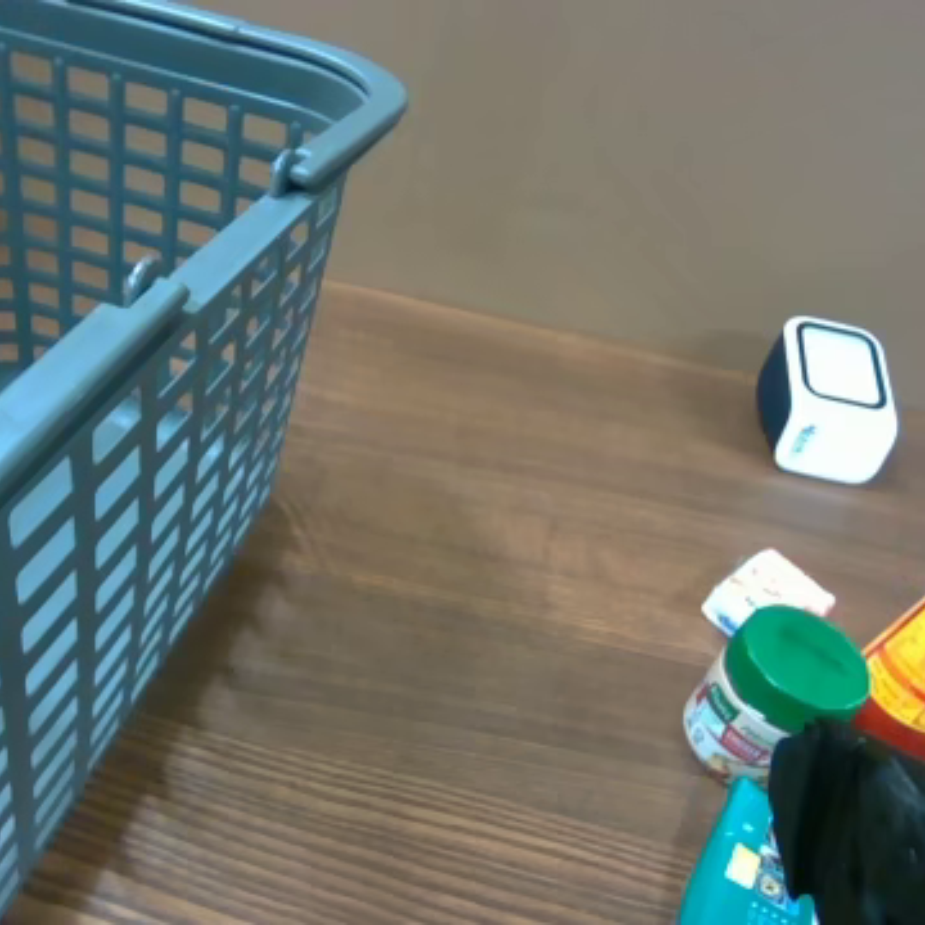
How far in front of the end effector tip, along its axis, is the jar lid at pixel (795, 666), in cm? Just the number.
26.0
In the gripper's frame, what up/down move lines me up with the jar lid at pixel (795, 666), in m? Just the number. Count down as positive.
0.202
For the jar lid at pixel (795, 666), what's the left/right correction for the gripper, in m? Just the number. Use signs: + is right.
0.201
